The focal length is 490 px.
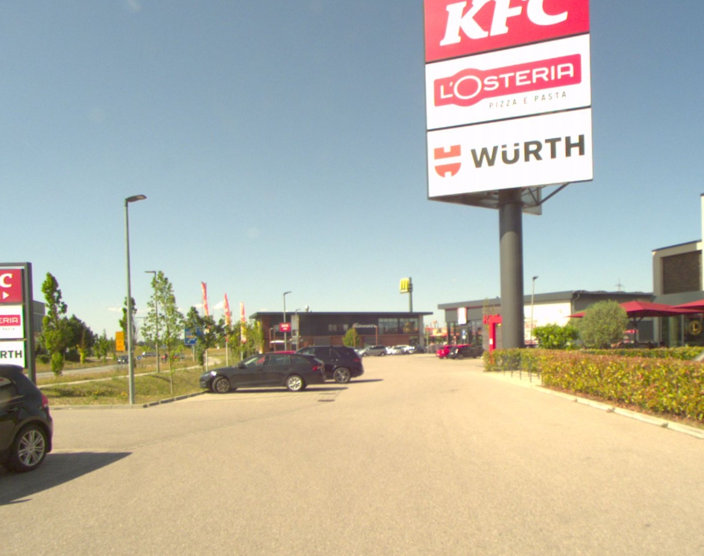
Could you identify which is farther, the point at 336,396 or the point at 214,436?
the point at 336,396

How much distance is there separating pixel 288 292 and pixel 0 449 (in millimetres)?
30280

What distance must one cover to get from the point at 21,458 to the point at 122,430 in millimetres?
4172

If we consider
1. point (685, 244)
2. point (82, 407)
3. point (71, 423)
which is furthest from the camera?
point (685, 244)

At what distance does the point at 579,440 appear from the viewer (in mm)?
7553

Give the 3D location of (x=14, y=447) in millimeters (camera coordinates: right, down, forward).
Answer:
(-4279, 2213, 6477)

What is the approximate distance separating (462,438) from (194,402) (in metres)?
10.8

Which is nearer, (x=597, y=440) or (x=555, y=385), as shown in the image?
(x=597, y=440)

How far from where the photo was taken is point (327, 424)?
34.3 ft

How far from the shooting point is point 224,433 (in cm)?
1005

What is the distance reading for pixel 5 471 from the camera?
21.0ft

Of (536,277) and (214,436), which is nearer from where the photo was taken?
(214,436)

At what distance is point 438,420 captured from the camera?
1028 centimetres

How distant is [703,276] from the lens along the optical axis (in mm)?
26495

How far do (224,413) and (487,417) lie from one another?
6.82 meters

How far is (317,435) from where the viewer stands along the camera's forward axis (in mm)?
9194

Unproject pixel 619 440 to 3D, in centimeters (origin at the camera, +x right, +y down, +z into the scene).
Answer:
(441, 264, 728)

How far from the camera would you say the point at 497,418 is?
33.2 ft

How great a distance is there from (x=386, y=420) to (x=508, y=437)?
10.6ft

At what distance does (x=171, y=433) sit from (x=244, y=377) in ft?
25.8

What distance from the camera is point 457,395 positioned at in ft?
50.3

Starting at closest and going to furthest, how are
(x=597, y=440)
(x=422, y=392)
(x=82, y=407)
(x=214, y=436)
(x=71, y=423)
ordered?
(x=597, y=440) < (x=214, y=436) < (x=71, y=423) < (x=82, y=407) < (x=422, y=392)

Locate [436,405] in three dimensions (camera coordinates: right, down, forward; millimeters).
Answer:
(2373, 3526, 12957)
